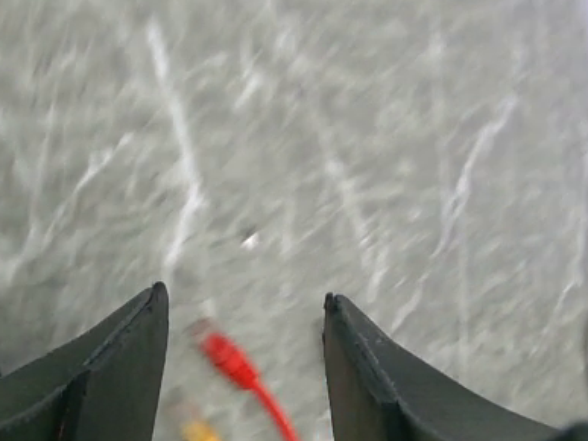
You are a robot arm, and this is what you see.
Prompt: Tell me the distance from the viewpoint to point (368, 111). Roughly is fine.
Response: About 42 cm

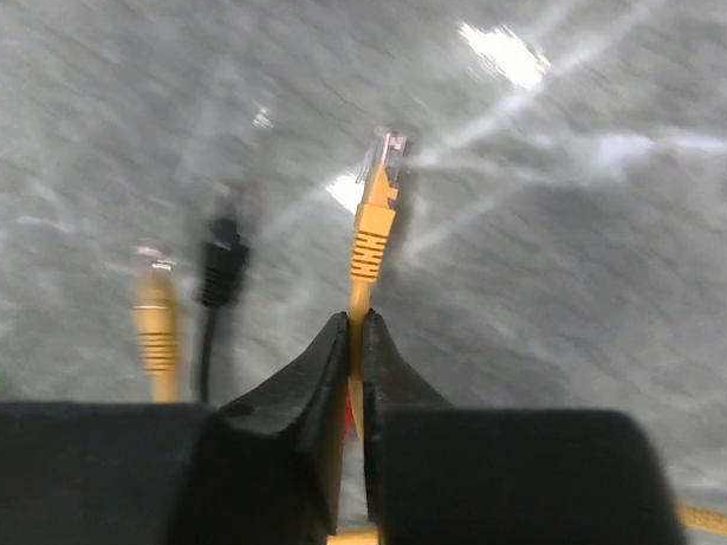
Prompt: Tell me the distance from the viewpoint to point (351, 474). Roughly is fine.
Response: About 18 cm

